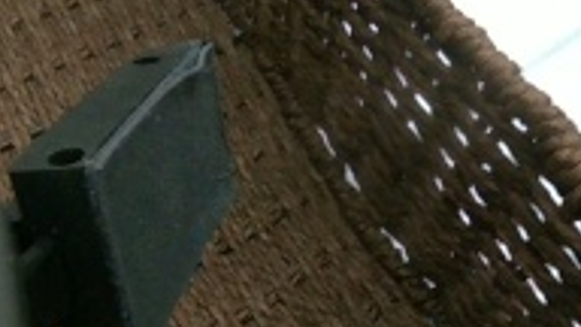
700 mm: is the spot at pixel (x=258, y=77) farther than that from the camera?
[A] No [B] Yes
A

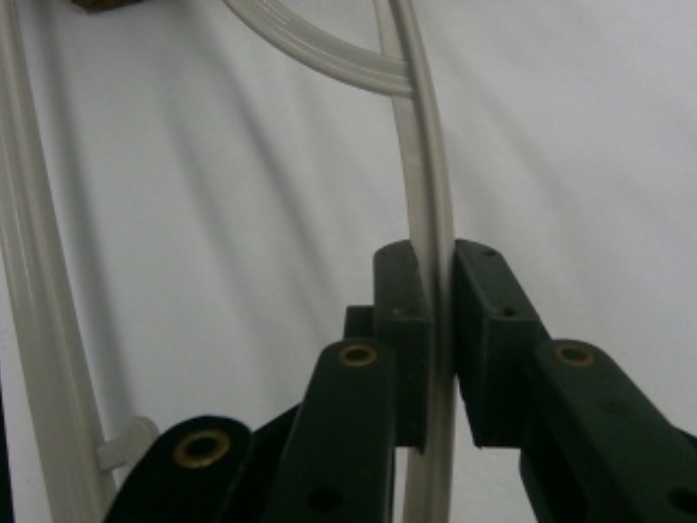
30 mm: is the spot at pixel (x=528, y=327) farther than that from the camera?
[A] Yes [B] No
A

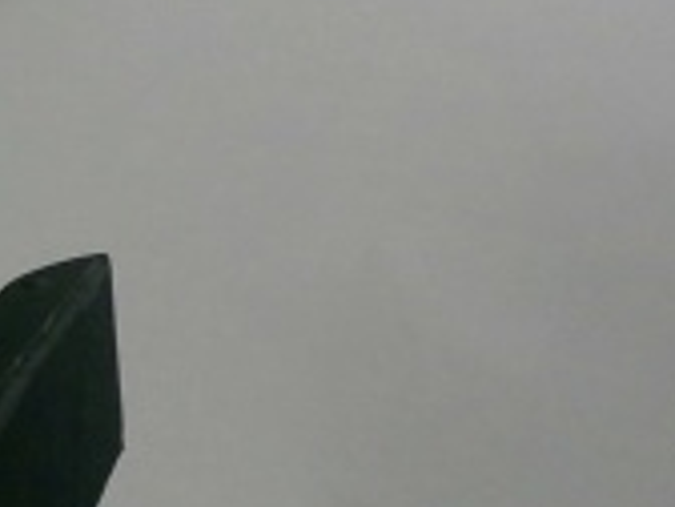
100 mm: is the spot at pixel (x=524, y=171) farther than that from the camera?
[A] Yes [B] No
A

